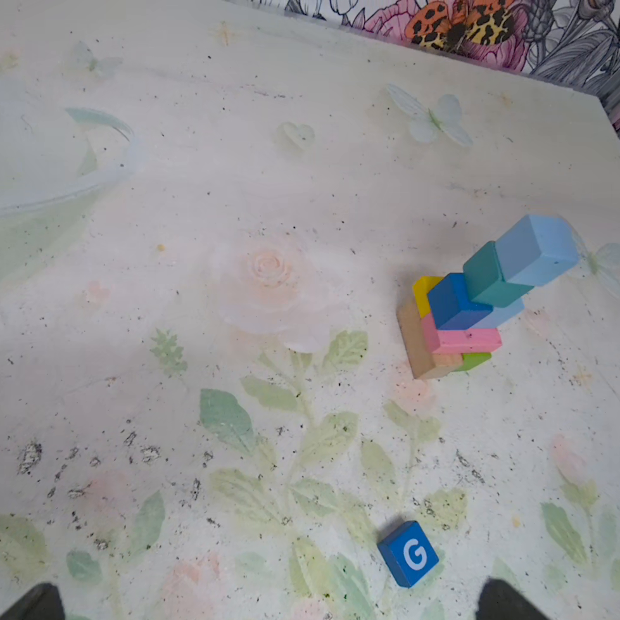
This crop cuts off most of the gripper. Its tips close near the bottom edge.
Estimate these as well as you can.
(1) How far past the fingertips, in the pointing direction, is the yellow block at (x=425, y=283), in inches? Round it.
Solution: 11 in or so.
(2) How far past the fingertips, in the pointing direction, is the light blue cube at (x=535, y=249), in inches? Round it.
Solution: 8 in or so.
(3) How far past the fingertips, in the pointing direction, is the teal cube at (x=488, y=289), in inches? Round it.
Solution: 9 in or so.
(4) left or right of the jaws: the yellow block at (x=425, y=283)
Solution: The yellow block at (x=425, y=283)? right.
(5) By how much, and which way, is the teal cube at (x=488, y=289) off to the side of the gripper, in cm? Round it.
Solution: Should be 15 cm right.
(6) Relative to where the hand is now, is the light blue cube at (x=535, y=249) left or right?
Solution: Right for the light blue cube at (x=535, y=249).
